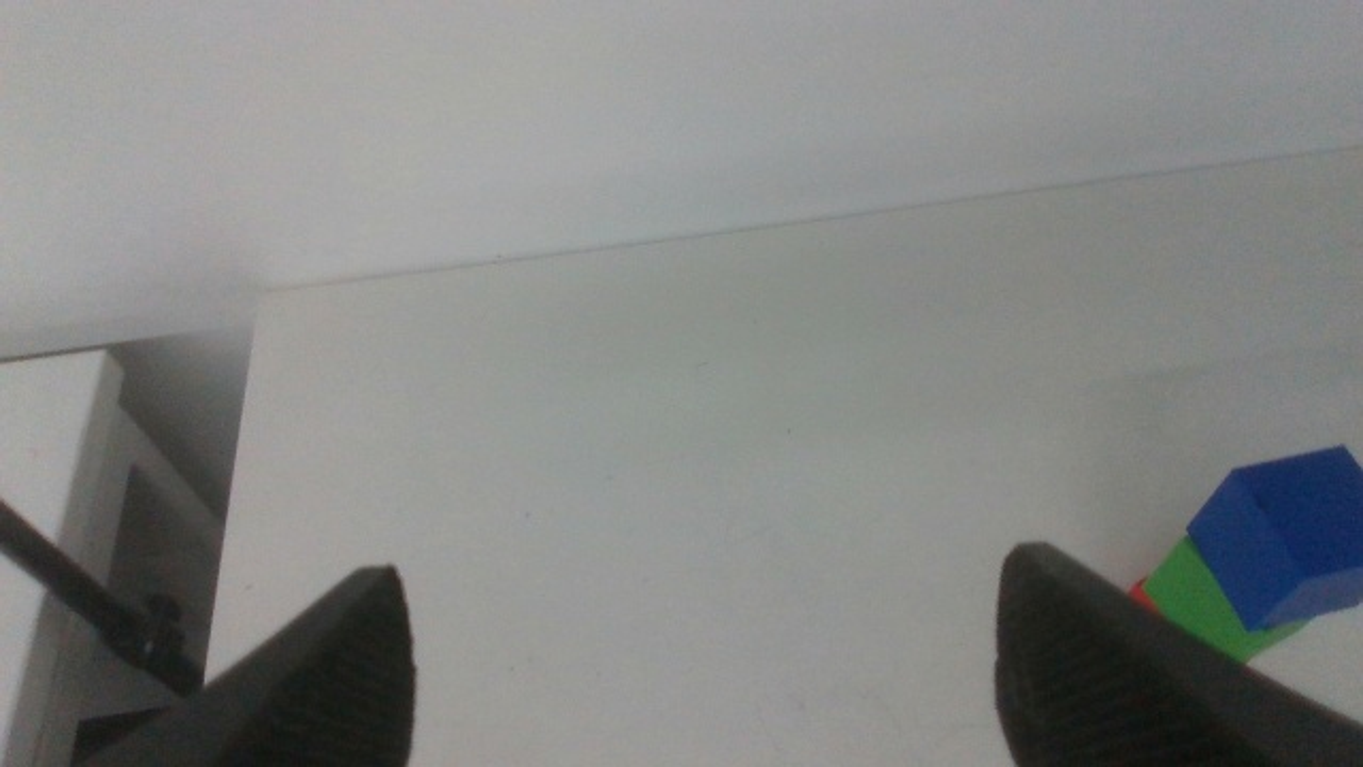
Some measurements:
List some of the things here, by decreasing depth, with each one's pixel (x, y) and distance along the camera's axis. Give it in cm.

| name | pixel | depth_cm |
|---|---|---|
| green cube | [1185, 591] | 43.5 |
| blue cube | [1283, 540] | 36.8 |

